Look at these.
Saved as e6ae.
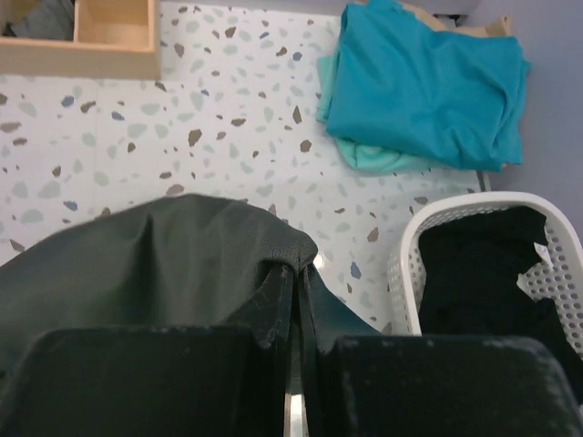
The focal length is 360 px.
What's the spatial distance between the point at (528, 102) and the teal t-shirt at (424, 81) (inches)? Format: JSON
{"answer_in": 7.0}

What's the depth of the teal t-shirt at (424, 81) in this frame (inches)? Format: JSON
{"answer_in": 17.4}

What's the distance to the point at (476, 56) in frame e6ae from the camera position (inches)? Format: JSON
{"answer_in": 17.2}

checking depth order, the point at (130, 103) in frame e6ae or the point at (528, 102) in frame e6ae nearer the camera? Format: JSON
{"answer": "point at (130, 103) in frame e6ae"}

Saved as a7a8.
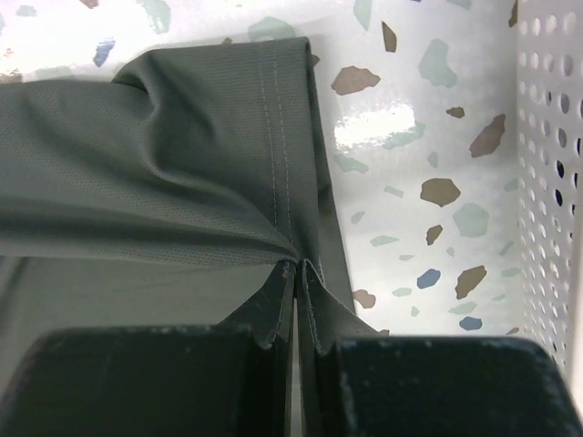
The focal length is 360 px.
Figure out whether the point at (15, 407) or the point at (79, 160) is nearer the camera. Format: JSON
{"answer": "point at (15, 407)"}

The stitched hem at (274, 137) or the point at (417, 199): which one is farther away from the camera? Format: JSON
{"answer": "point at (417, 199)"}

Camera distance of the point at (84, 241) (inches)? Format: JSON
{"answer_in": 6.4}

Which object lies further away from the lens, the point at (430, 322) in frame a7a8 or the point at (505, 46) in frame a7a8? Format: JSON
{"answer": "point at (430, 322) in frame a7a8"}

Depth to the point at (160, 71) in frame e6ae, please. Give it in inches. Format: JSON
{"answer_in": 17.5}

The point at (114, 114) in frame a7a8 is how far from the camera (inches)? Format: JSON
{"answer_in": 6.0}

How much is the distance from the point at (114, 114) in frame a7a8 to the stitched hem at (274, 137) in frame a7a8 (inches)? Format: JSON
{"answer_in": 2.7}

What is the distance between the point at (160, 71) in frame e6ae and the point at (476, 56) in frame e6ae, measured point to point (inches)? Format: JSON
{"answer_in": 15.5}

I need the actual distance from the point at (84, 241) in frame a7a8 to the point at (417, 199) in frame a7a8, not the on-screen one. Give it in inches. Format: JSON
{"answer_in": 6.5}

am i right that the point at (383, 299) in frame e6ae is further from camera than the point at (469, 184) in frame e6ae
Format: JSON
{"answer": false}

